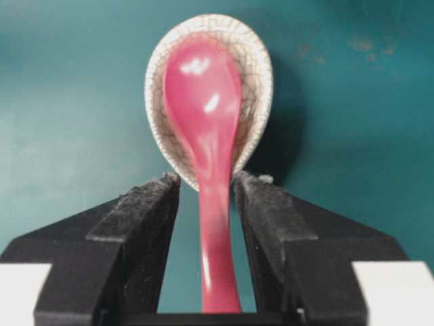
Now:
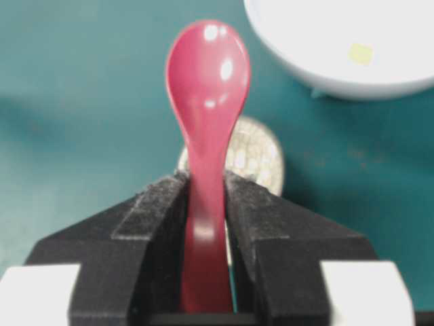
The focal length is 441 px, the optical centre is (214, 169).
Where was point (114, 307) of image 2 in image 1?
on the gripper
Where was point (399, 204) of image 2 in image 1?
[417, 103]
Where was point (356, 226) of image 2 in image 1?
[364, 135]
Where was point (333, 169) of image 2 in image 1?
[335, 66]
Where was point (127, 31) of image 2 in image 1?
out of view
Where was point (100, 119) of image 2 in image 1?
[50, 30]
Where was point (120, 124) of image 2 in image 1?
[74, 34]
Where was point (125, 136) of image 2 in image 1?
[81, 48]
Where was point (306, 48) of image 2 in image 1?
out of view
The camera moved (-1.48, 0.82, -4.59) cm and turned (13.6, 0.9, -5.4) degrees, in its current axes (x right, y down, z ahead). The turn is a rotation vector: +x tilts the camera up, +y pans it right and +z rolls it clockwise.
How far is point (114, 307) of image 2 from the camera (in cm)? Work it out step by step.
Same point in image 1: it moves with the camera, so can't triangulate
Depth by eye ≈ 7.1 cm
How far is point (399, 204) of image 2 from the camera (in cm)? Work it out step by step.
Same point in image 1: (417, 103)
Lens distortion: small
Without the rotation = (417, 103) rotated by (-13.6, -0.9, 5.4) degrees = (409, 227)
Parallax in y = 227 - 204 = 23 px
Pixels from centre = 227 - 169 = 58 px
Depth = (focal length × move down - pixels from centre × move ahead) / parallax = (441 × 0.82 - 58 × (-4.59)) / 23 = (361.62 - (-266.22)) / 23 = 627.84 / 23 = 27.3 cm
